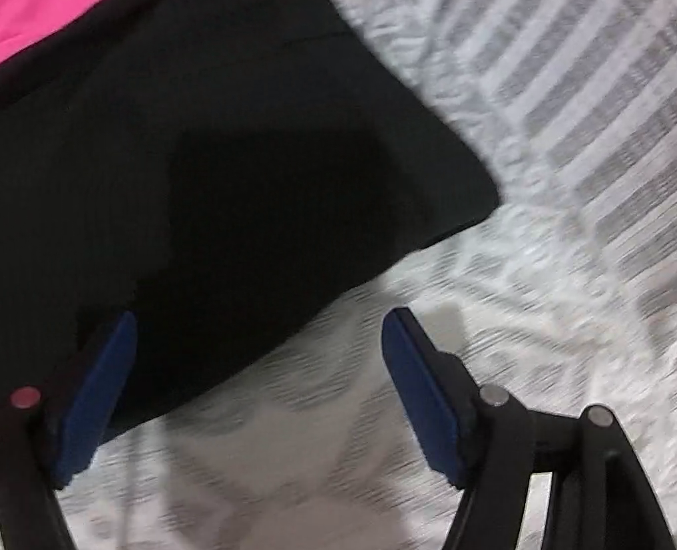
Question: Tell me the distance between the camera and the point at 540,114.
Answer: 18.3 centimetres.

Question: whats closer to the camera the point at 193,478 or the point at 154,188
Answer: The point at 193,478.

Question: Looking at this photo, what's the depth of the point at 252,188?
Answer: 16.8 centimetres.

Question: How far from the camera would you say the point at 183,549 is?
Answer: 12.6 centimetres.

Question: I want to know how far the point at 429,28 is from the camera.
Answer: 21.5 centimetres.

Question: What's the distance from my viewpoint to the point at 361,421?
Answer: 15.5 centimetres.

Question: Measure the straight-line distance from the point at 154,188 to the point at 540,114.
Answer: 19.3 centimetres.

